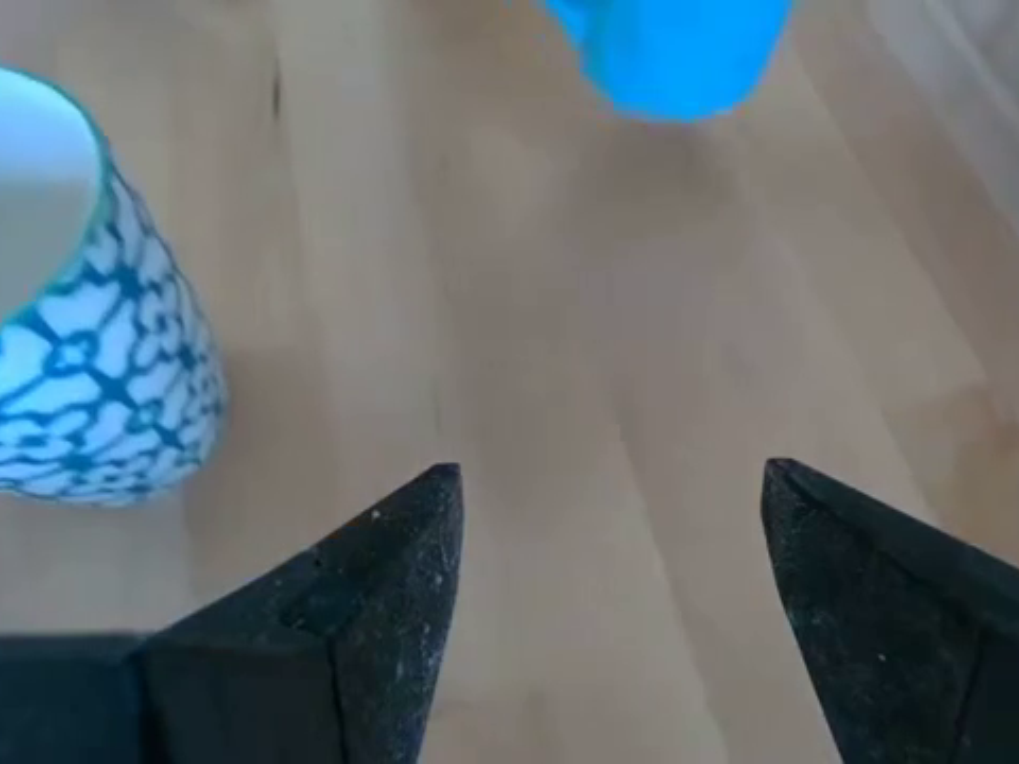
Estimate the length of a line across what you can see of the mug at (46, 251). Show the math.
Physical size ≈ 10.0 cm
Endpoints: (46, 83), (46, 497)
Apparent size = 497 − 83 = 414 px
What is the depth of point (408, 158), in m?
0.286
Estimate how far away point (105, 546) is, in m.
0.211
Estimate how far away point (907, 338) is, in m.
0.260
